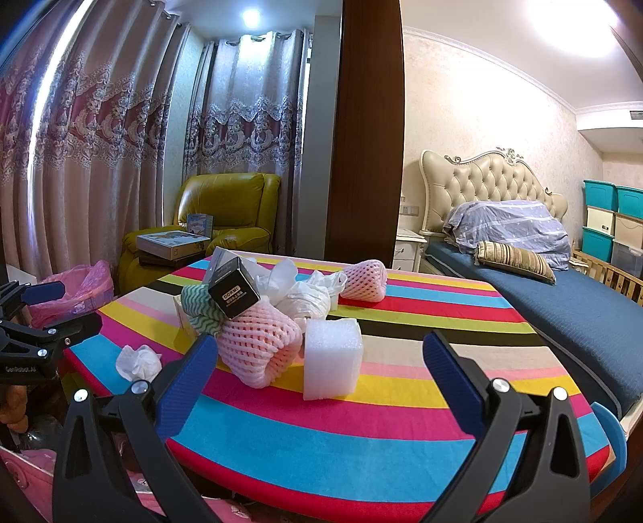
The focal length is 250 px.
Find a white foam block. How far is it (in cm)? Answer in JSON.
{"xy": [333, 353], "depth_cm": 20.4}
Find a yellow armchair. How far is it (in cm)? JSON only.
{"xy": [242, 200], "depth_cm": 162.0}
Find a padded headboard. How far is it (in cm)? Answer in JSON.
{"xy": [498, 175], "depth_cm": 173.1}
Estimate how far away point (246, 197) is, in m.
1.623
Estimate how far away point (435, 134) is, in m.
1.775
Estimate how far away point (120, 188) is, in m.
1.158
